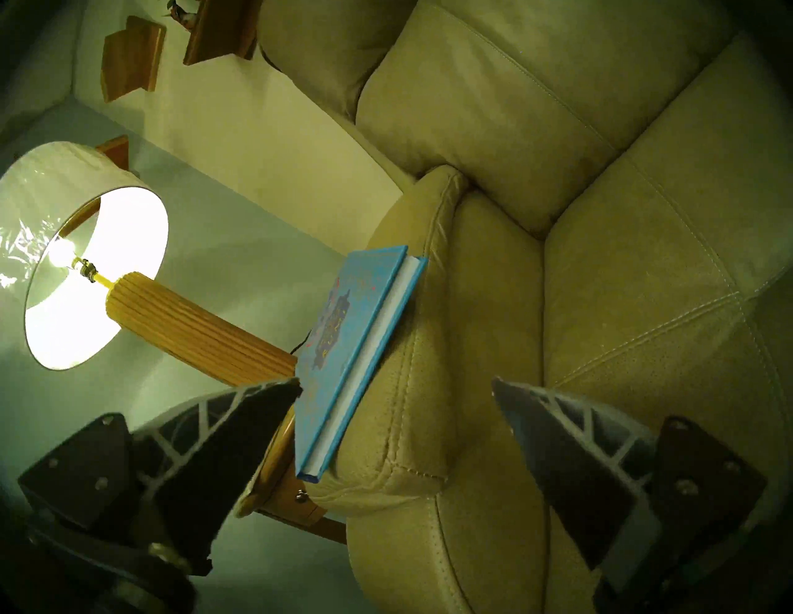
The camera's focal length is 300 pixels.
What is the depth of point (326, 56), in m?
0.445
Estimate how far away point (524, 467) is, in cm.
20.0
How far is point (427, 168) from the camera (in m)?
0.477
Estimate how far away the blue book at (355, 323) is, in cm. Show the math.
True span: about 15.5 cm
Edges: (295, 449), (392, 247)
Span in the image = sqrt((392 - 295)^2 + (449 - 247)^2) = 224 px
Depth = focal length * true span / span in the image = 300 * 15.5 / 224 = 20.8 cm
